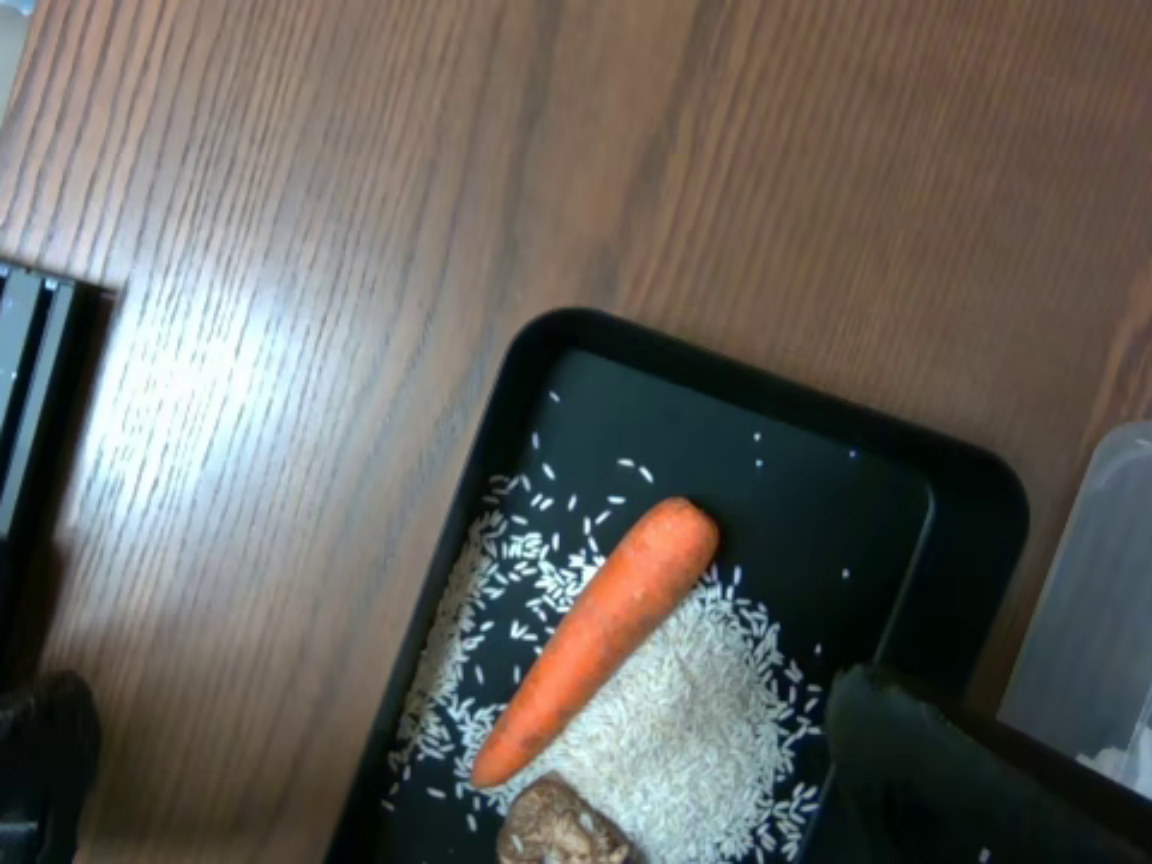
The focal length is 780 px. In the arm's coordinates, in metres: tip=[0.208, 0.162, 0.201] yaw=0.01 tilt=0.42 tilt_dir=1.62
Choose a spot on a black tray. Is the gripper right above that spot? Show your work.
Black tray: pixel (838, 490)
Spot straight below the gripper: (469, 507)
Gap right in the picture ≈ 0.141 m
Gap up in the picture ≈ 0.008 m
Picture right, in the arm's axes = (cos(yaw), sin(yaw)) = (cos(0.01), sin(0.01)) = (1.000, 0.010)
Picture up, in the arm's axes = (-sin(yaw), cos(yaw)) = (-0.010, 1.000)
Move = gap right × picture right + gap up × picture up = 0.141 × (1.000, 0.010) + 0.008 × (-0.010, 1.000) = (0.141, 0.009) m
New position = tip + move = (0.208, 0.162) + (0.141, 0.009) = (0.349, 0.171) m
Length of the move = √(0.141² + 0.009²) = 0.141 m
Lined up (within 0.02 m)? 0.141 ≥ 0.02, so no
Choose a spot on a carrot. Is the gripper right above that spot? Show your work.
Carrot: pixel (642, 584)
Spot straight below the gripper: (469, 507)
Gap right in the picture ≈ 0.062 m
Gap up in the picture ≈ -0.026 m
Picture right, in the arm's axes = (cos(yaw), sin(yaw)) = (cos(0.01), sin(0.01)) = (1.000, 0.010)
Picture up, in the arm's axes = (-sin(yaw), cos(yaw)) = (-0.010, 1.000)
Move = gap right × picture right + gap up × picture up = 0.062 × (1.000, 0.010) + (-0.026) × (-0.010, 1.000) = (0.062, -0.025) m
New position = tip + move = (0.208, 0.162) + (0.062, -0.025) = (0.270, 0.137) m
Length of the move = √(0.062² + (-0.025)²) = 0.067 m
Lined up (within 0.02 m)? 0.067 ≥ 0.02, so no
